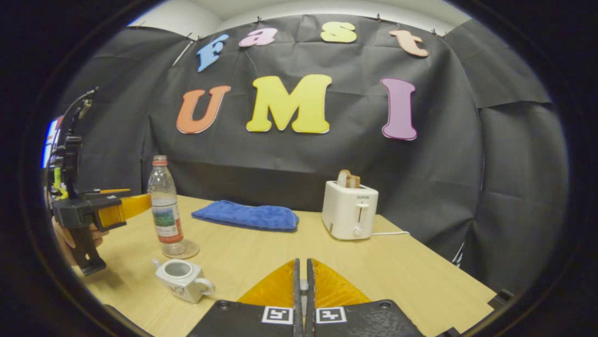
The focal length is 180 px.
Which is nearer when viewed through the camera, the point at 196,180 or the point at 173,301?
the point at 173,301

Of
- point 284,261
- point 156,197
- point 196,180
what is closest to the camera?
point 156,197

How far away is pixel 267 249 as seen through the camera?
377 mm

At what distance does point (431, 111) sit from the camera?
0.563 m

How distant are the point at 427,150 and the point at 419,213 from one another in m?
0.289

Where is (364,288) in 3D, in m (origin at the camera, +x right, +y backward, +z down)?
(0.113, -0.227, 0.222)

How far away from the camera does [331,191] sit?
1.766 ft

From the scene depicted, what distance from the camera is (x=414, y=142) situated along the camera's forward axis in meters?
0.591

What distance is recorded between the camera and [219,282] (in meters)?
0.222

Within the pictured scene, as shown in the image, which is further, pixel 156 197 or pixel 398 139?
pixel 398 139

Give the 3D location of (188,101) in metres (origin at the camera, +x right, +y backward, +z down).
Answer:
(-0.604, -0.810, -0.448)

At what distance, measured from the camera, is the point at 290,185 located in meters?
0.702

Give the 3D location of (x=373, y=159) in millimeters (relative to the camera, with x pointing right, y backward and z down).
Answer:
(277, -640, -45)

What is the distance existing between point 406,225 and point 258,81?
3.127ft

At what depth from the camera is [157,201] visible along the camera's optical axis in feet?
0.805

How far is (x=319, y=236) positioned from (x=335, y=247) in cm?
7.9

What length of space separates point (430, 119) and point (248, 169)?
77.8cm

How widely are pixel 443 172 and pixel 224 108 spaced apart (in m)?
1.005

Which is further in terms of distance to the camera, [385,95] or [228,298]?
[385,95]

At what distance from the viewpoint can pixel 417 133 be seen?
58.4 cm

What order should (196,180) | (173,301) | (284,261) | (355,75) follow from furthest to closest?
1. (196,180)
2. (355,75)
3. (284,261)
4. (173,301)

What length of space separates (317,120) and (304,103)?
0.322 ft

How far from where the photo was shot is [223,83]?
0.795m
